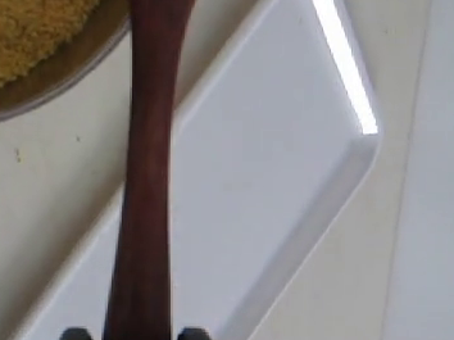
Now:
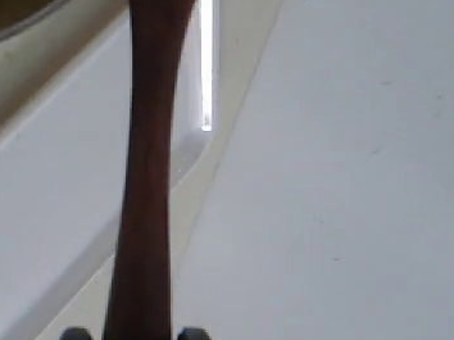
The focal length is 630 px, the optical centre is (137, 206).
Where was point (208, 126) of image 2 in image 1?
[369, 129]
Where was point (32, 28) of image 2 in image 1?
hidden
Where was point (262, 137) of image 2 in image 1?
[445, 128]
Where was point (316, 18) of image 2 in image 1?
out of view
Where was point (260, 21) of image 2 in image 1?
[409, 8]
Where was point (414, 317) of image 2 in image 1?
out of view
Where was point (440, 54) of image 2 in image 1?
out of view
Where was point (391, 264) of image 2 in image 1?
out of view
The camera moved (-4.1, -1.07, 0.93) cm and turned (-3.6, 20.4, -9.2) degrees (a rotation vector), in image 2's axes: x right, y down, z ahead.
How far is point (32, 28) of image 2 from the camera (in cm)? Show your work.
Match in image 1: hidden, so can't triangulate
Estimated depth ≈ 25.1 cm
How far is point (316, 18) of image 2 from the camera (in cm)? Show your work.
Match in image 1: out of view, so can't triangulate
Estimated depth ≈ 43.7 cm
